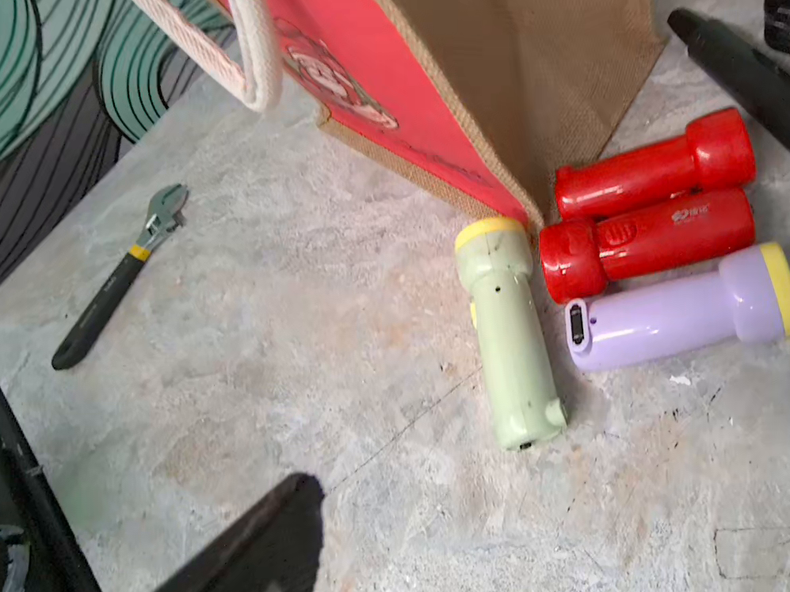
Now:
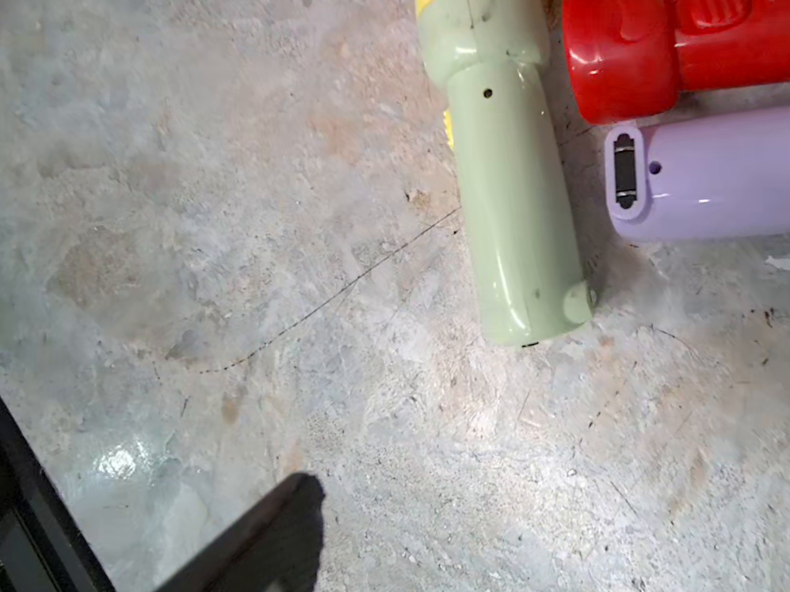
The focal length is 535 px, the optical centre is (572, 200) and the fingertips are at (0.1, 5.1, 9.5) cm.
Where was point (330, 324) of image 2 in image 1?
[382, 466]
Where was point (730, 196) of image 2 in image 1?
[636, 332]
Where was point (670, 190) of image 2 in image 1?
[603, 333]
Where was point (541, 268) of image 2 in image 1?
[531, 389]
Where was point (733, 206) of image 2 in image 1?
[638, 337]
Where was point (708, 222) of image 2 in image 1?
[627, 349]
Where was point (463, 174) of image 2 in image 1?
[482, 339]
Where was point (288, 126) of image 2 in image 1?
[359, 330]
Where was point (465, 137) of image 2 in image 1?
[483, 316]
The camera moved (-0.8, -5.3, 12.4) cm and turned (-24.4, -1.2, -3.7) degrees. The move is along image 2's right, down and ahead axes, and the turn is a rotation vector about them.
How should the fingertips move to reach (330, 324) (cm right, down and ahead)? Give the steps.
In image 1: (382, 466)
Lens distortion: small, but non-square pixels can throw off triangulation
Depth ~ 22.7 cm
Right of the camera ~ -10.3 cm
Down from the camera ~ 4.9 cm
From the fingertips = (right, down, depth) - fingertips = (-10.3, 4.9, 22.7) - (0.1, 5.1, 9.5) = (-10.4, -0.2, 13.2) cm
Between the fingers? no
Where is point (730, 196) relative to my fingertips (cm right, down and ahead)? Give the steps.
In image 1: (636, 332)
Lens distortion: small, but non-square pixels can throw off triangulation
Depth ~ 15.9 cm
Right of the camera = (x - centre x) * depth / focal length = (730 - 572) * 15.9 / 535 = 4.7 cm
Down from the camera = (y - centre y) * depth / focal length = (196 - 200) * 15.9 / 535 = -0.1 cm
From the fingertips = (right, down, depth) - fingertips = (4.7, -0.1, 15.9) - (0.1, 5.1, 9.5) = (4.6, -5.2, 6.4) cm
Between the fingers? no
